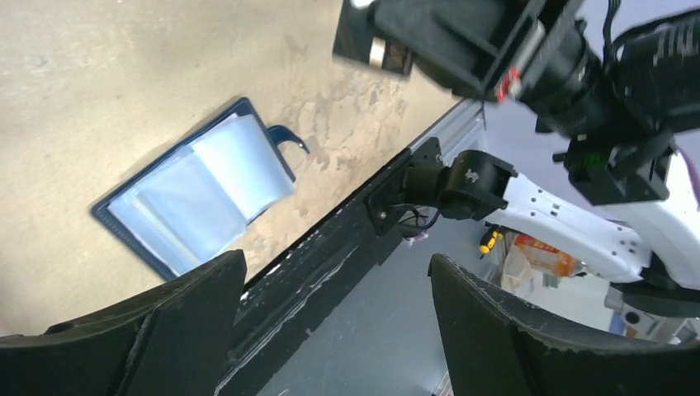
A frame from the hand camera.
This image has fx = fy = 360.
the spot at column 638, row 61 depth value ... 8.7 in
the spot at column 522, row 176 / the spot at column 174, row 294 distance ... 17.5 in
the spot at column 618, row 23 depth ... 20.2 in
nearer the camera, the spot at column 220, row 317 or the spot at column 174, row 294 ... The spot at column 174, row 294
line length the spot at column 638, row 61 to the spot at column 220, row 317 ... 10.9 in
the spot at column 522, row 176 range from camera ... 17.7 in
foreground pick, the spot at column 180, row 179 vs the spot at column 312, row 261 ... The spot at column 180, row 179
